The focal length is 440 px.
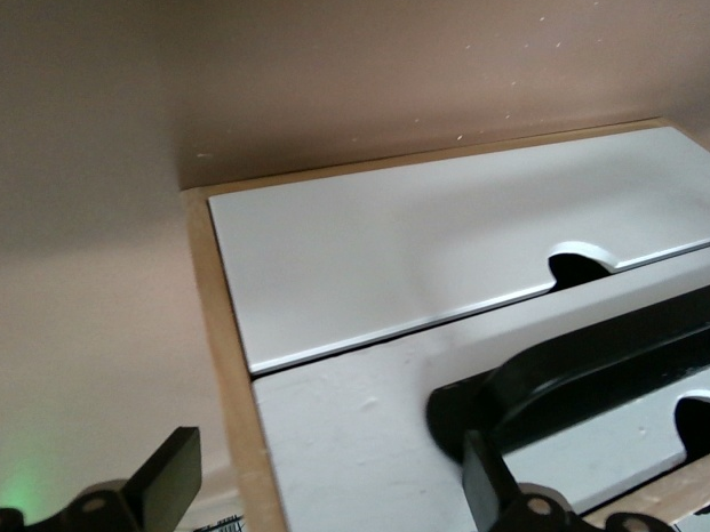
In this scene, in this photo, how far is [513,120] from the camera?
277 mm

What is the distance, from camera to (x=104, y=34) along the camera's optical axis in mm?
166

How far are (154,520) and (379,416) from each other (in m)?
0.08

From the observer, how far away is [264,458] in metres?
0.15

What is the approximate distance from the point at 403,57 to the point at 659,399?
0.633 ft

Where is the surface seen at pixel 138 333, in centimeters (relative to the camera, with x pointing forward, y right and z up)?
(29.2, -14.3, -4.5)

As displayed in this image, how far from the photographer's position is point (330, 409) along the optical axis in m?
0.16

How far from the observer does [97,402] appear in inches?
13.02

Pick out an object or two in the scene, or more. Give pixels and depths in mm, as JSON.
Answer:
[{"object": "handle", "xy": [584, 368], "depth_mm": 158}]

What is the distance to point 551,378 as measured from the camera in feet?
0.51

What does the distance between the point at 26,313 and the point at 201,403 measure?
0.18 m

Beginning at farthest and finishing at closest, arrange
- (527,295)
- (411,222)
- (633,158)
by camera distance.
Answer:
(633,158) > (411,222) > (527,295)

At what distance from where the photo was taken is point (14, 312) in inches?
9.53

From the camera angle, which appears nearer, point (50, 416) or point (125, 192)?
point (125, 192)

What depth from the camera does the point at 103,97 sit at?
0.593 ft

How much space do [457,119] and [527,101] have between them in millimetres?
49

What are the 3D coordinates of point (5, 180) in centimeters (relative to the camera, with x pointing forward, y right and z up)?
(19.0, -14.9, 3.6)

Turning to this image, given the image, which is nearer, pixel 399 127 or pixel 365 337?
pixel 365 337
